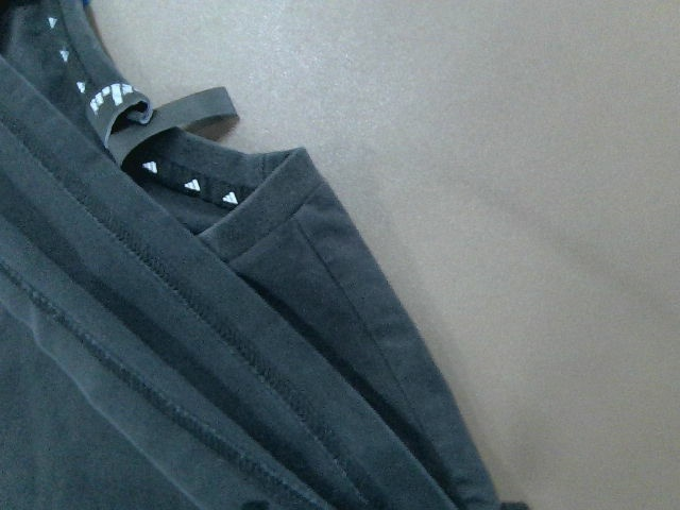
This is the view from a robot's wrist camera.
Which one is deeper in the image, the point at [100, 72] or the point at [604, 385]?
the point at [100, 72]
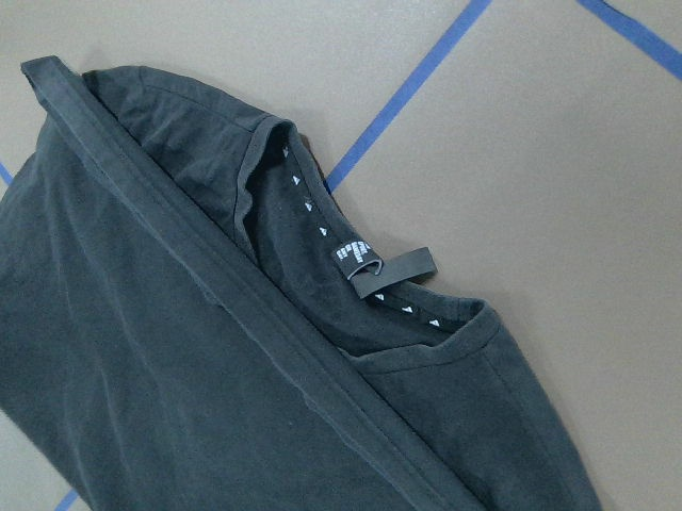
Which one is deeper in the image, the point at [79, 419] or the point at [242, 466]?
the point at [79, 419]
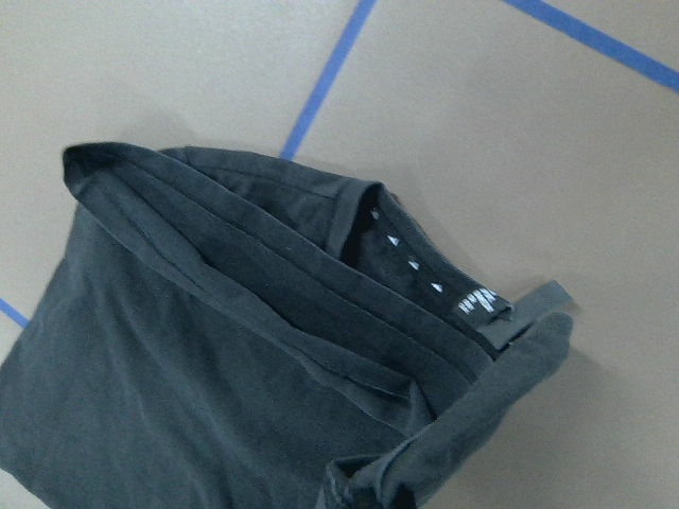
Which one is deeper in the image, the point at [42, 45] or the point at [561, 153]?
the point at [42, 45]
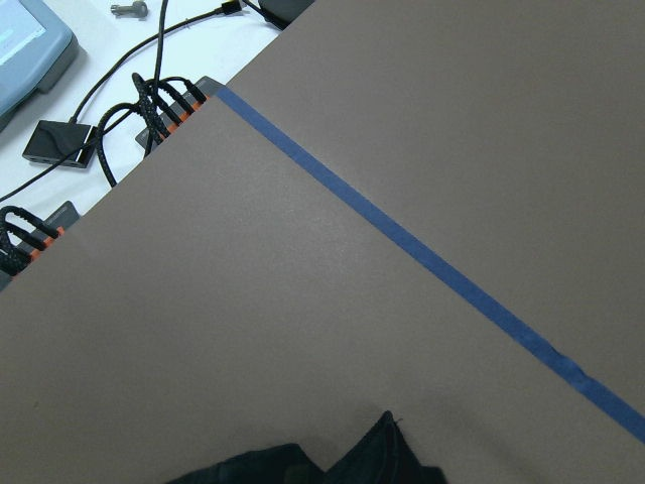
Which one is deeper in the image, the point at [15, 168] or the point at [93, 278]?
the point at [15, 168]
